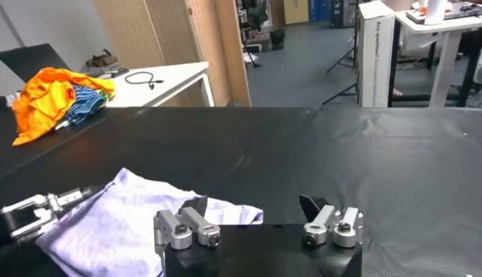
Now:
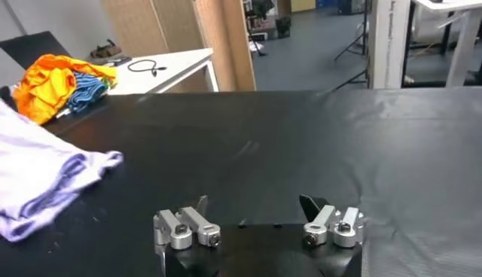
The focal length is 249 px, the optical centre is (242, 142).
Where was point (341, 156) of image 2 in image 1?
[327, 172]
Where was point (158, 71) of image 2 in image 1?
[155, 84]
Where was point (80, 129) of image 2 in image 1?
[79, 141]
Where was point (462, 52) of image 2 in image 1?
[443, 70]
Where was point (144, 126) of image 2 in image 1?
[143, 139]
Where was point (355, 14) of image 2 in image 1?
[347, 28]
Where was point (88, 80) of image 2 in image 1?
[87, 93]
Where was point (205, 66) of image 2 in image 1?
[201, 79]
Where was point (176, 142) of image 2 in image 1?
[174, 156]
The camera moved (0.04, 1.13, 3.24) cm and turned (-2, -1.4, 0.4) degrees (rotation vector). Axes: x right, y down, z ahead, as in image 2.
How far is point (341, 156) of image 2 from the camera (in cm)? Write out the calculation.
Match in image 1: (327, 172)
Lens distortion: small
Corrected for the turn = (327, 172) rotated by (2, 1.4, -0.4) degrees = (334, 163)
Disparity in x = 334 - 341 = -7 px, too small to triangulate
Estimated depth ~ 36.9 cm
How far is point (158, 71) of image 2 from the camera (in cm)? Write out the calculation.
Match in image 1: (155, 84)
Lens distortion: small
Corrected for the turn = (155, 84) rotated by (2, 1.4, -0.4) degrees = (161, 76)
Disparity in y = 76 - 71 = 5 px, too small to triangulate
Estimated depth ~ 107.4 cm
